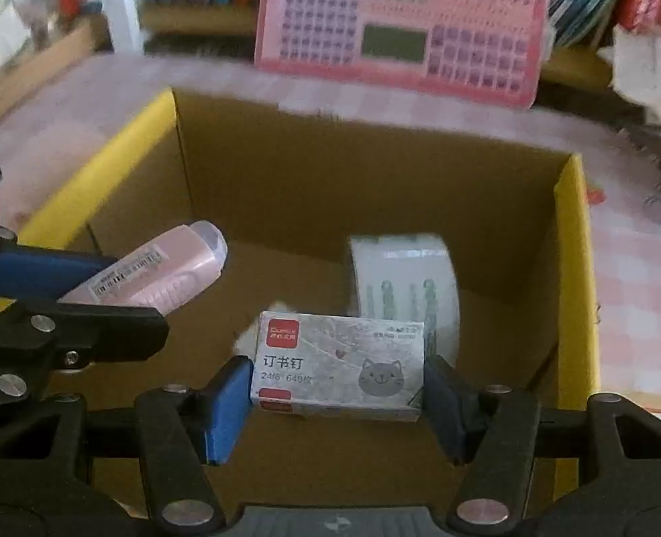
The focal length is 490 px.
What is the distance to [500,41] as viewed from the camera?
46.8 centimetres

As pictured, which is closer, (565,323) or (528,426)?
(528,426)

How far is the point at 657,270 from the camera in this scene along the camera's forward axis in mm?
336

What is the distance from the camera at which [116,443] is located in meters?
0.087

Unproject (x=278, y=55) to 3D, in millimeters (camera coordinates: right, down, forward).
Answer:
(-60, -242, 533)

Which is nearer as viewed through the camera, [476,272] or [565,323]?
[565,323]

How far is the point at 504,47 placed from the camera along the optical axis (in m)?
0.470

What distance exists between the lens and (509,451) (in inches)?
2.90

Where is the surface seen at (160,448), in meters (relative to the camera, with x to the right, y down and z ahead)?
(-0.027, 0.029, 0.074)

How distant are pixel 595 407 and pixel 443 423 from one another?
0.040m

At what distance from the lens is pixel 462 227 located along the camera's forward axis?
28.4 centimetres

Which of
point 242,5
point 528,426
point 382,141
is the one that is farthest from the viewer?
point 242,5

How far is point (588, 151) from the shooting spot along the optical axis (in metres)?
0.445

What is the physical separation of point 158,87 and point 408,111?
0.289 meters

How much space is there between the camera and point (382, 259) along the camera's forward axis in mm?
230

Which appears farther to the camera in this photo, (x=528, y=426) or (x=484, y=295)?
(x=484, y=295)

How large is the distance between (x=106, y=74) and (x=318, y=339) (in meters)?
0.576

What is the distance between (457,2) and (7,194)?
0.463 metres

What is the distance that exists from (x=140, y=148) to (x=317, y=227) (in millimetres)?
123

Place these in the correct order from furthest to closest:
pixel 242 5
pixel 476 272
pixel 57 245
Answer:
pixel 242 5 → pixel 476 272 → pixel 57 245

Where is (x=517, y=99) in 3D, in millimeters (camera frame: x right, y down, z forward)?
(199, -179, 486)

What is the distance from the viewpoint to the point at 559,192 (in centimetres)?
23.7

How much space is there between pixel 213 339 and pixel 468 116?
0.342 metres
